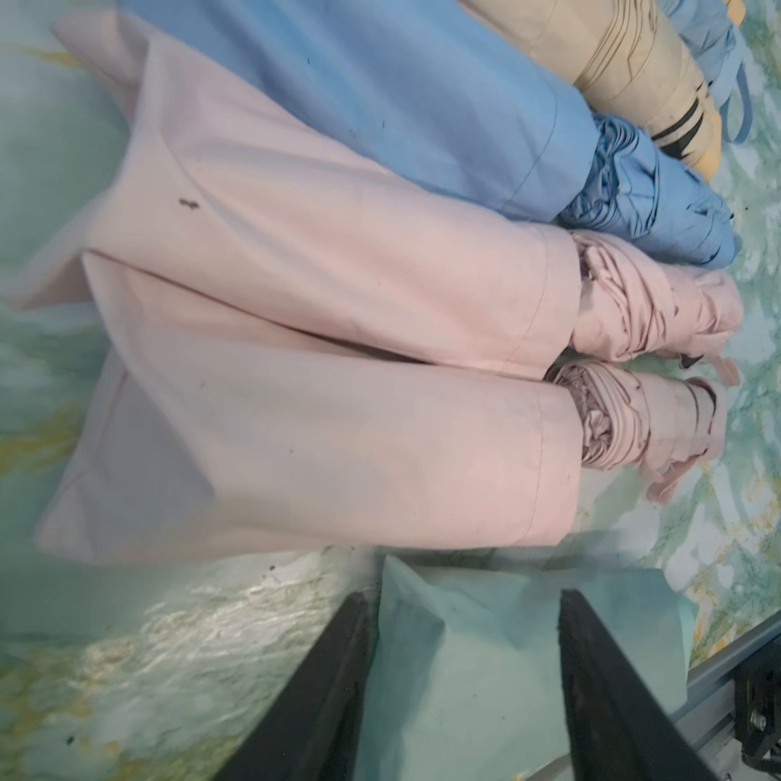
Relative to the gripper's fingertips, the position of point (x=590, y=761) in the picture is lower.
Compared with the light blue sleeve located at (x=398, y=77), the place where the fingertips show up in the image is lower.
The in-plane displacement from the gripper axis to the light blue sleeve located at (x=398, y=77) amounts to 1.9 centimeters to the left and 10.4 centimeters up.
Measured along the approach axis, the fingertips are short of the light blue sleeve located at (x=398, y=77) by 11.3 centimeters.
